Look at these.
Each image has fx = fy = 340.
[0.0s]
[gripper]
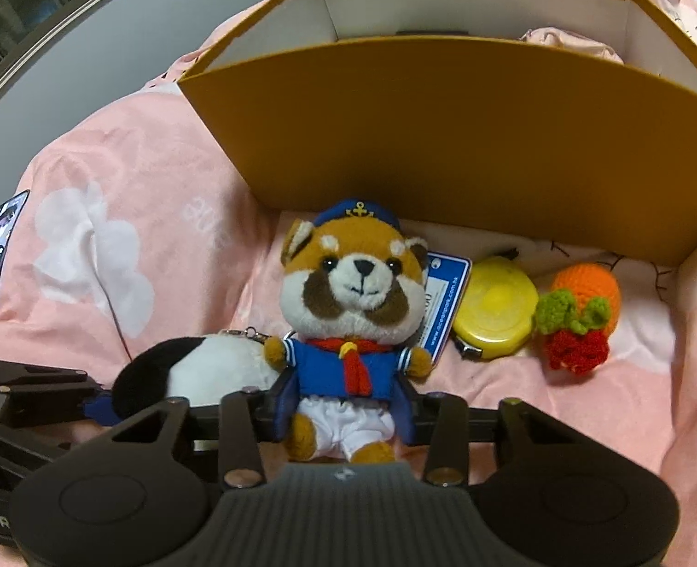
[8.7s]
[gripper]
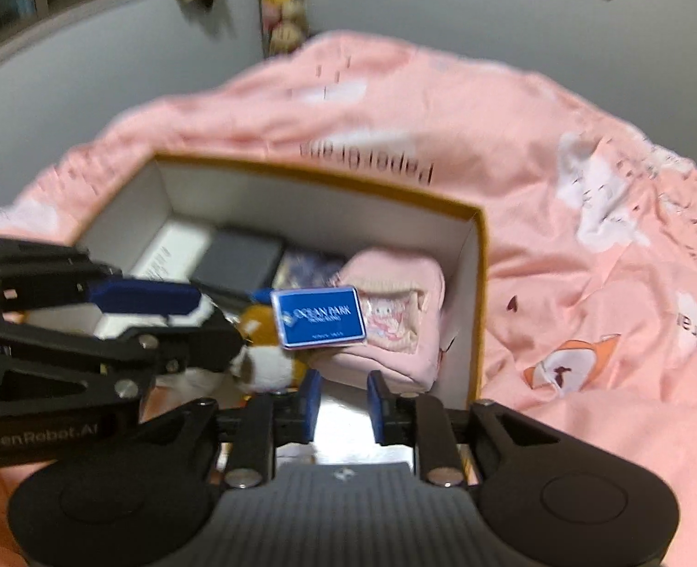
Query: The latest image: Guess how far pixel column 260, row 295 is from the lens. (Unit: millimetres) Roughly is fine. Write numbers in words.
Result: Two hundred forty-one millimetres
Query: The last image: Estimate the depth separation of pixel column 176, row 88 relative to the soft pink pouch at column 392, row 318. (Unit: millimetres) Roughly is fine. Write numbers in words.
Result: One thousand twenty-six millimetres
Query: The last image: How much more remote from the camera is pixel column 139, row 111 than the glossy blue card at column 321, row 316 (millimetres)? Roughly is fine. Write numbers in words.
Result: Two hundred seventy-one millimetres
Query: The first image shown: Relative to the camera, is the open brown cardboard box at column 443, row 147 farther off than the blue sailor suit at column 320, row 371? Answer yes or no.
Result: Yes
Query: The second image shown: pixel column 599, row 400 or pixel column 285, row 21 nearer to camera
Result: Pixel column 599, row 400
